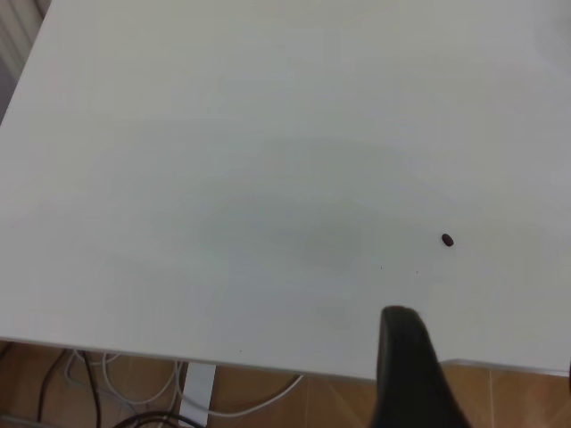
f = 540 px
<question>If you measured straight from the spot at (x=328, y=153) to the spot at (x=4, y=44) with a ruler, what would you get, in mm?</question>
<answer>396 mm.</answer>
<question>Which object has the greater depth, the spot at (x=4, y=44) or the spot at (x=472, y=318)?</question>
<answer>The spot at (x=4, y=44).</answer>
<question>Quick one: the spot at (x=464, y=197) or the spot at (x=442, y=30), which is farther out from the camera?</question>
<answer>The spot at (x=442, y=30).</answer>
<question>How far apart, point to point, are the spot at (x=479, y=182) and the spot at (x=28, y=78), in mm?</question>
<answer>470 mm.</answer>
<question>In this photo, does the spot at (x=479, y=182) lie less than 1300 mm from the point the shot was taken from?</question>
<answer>Yes.</answer>
